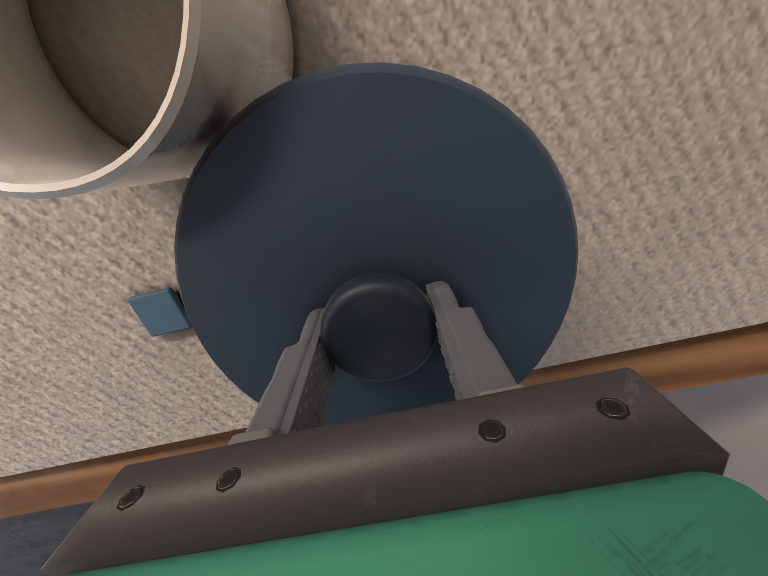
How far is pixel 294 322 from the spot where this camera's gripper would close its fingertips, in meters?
0.04

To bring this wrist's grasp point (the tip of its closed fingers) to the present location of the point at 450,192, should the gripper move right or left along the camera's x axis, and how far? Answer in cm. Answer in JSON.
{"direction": "right", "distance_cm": 2.9}

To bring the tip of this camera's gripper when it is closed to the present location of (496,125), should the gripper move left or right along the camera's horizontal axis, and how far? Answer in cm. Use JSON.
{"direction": "right", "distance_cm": 4.5}

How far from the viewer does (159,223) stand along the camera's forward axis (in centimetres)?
22.0

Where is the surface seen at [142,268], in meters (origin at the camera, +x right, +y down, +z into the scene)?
(-0.184, -0.015, 0.234)

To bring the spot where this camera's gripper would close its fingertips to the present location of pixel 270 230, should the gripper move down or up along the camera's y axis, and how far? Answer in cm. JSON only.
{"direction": "up", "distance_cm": 3.7}

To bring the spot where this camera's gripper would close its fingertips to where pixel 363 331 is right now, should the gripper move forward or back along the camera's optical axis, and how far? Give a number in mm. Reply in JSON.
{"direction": "back", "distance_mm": 31}

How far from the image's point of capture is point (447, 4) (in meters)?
0.17

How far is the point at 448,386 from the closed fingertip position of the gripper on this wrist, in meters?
0.06

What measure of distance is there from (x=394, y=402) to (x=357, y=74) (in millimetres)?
158

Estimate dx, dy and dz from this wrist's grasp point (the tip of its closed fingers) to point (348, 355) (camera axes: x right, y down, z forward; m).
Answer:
(-0.013, 0.015, -0.026)

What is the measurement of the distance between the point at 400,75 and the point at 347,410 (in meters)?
0.17

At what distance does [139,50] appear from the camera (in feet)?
0.59

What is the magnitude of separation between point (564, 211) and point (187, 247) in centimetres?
16.6

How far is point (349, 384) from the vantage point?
0.17 meters

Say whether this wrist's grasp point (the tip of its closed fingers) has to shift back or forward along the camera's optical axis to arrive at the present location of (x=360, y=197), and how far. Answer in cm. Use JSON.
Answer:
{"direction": "back", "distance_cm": 2.3}

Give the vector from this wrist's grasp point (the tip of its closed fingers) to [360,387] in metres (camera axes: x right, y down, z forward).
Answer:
(-0.012, 0.043, 0.020)

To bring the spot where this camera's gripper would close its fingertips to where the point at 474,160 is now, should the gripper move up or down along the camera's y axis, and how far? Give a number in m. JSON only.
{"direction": "up", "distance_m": 0.063}

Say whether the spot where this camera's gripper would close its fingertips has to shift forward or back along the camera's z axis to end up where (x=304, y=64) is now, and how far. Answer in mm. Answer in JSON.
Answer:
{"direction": "forward", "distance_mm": 31}

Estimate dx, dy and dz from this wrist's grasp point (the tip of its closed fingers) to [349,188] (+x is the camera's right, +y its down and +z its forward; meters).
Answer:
(-0.013, -0.053, -0.025)
